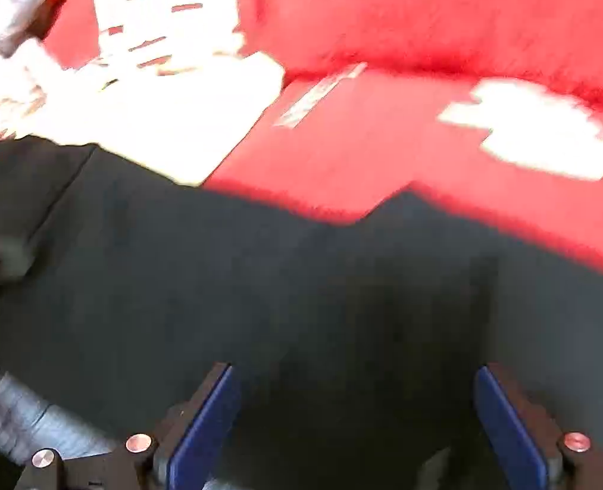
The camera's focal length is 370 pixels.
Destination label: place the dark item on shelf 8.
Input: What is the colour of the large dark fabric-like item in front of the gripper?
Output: Black or very dark grey
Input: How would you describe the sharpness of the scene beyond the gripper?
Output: Blurry, with soft edges
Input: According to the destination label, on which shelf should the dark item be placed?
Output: Shelf 8
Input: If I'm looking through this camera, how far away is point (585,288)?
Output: 17.0 cm
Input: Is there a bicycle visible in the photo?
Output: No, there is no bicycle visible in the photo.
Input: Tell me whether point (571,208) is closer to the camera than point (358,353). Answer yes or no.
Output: no
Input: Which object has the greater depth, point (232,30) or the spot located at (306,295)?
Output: point (232,30)
